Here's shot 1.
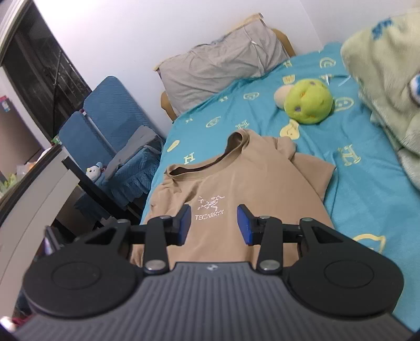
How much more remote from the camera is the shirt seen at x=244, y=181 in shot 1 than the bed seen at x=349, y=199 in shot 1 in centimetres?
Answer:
Approximately 13.4 centimeters.
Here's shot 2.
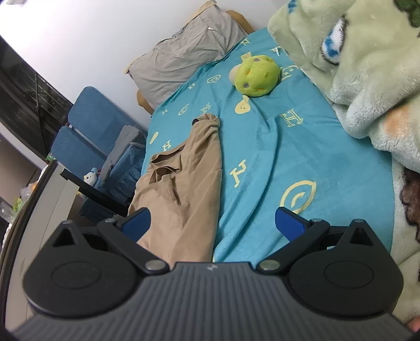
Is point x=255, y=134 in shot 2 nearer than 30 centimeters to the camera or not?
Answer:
no
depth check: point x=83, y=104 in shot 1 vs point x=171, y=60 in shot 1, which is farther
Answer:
The more distant is point x=83, y=104 in shot 1.
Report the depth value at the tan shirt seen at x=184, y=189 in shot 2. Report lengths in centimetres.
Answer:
Around 44.6 centimeters.
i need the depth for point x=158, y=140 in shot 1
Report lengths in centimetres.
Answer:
109.1 centimeters.
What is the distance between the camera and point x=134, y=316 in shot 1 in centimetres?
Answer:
Close to 3.4 centimeters.
